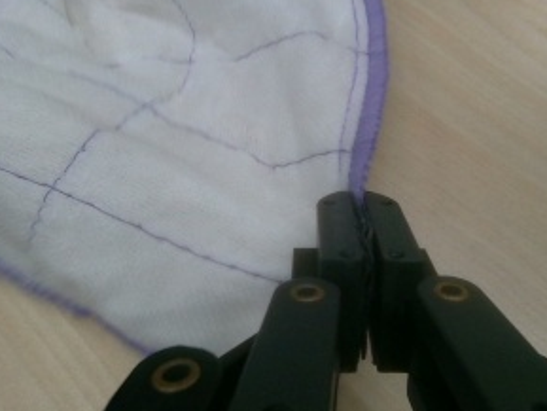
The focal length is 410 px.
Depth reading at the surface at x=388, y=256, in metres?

0.075

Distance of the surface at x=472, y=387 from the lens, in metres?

0.049

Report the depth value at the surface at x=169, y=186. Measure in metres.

0.132

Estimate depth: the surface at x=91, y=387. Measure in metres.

0.130

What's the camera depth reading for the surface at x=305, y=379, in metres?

0.052

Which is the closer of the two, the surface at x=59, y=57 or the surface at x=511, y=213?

surface at x=511, y=213

